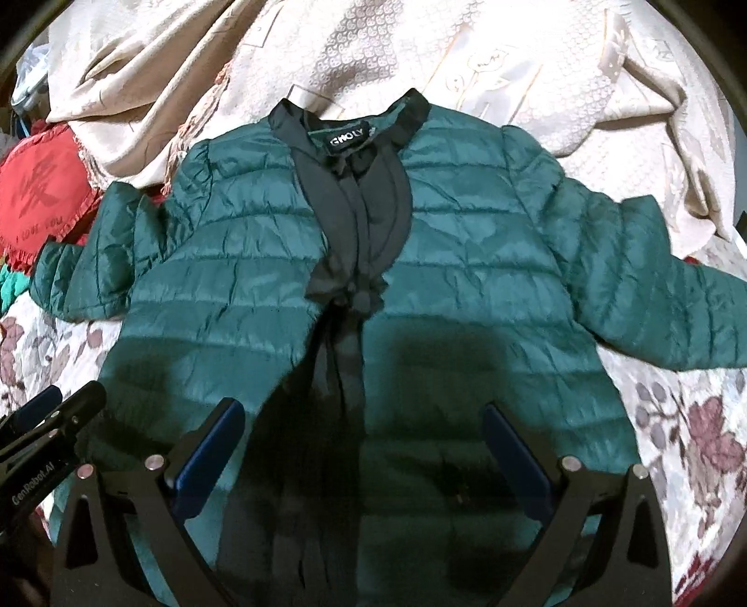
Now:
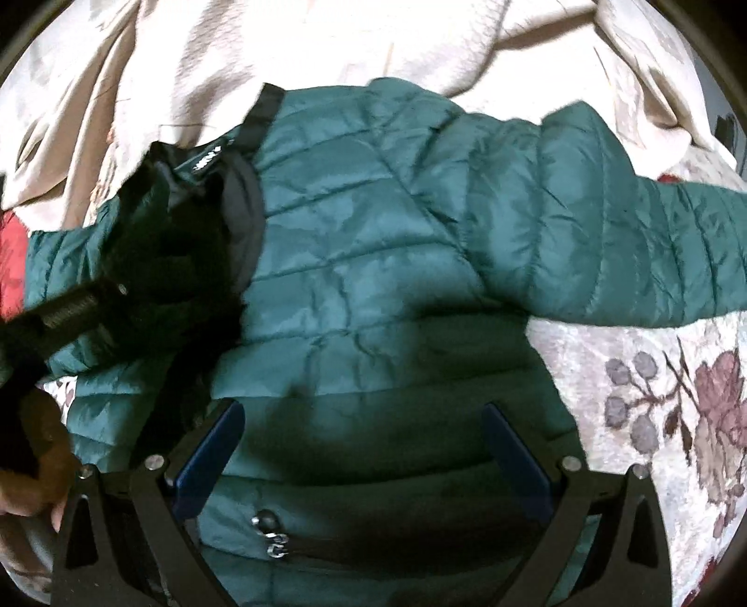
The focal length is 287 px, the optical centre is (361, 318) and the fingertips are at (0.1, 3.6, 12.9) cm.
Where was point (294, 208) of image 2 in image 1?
[439, 211]
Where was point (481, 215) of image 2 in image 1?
[586, 263]
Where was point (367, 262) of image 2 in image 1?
[501, 275]
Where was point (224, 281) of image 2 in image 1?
[365, 255]
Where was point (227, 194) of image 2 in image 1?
[372, 177]
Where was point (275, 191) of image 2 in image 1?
[422, 190]
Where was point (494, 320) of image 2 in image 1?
[578, 338]
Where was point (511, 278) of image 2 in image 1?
[595, 310]
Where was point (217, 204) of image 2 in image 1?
[360, 183]
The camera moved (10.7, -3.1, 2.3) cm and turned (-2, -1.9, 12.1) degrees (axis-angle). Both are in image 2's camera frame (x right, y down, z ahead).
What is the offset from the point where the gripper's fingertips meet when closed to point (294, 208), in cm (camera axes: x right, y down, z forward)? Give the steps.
In image 1: (439, 211)
Lens distortion: too large to triangulate
Depth ≈ 20.4 cm
Right of the camera ≈ -5.1 cm
Down from the camera ≈ -8.5 cm
Offset = (right, down, depth) - fingertips = (-5.1, -8.5, 20.4) - (0.1, 3.6, 12.9) = (-5.2, -12.1, 7.5) cm
Between the fingers? no
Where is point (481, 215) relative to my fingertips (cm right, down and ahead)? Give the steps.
In image 1: (586, 263)
Lens distortion: too large to triangulate
Depth ≈ 14.7 cm
Right of the camera ≈ 6.9 cm
Down from the camera ≈ -6.0 cm
Offset = (right, down, depth) - fingertips = (6.9, -6.0, 14.7) - (0.1, 3.6, 12.9) = (6.8, -9.6, 1.8) cm
Between the fingers? no
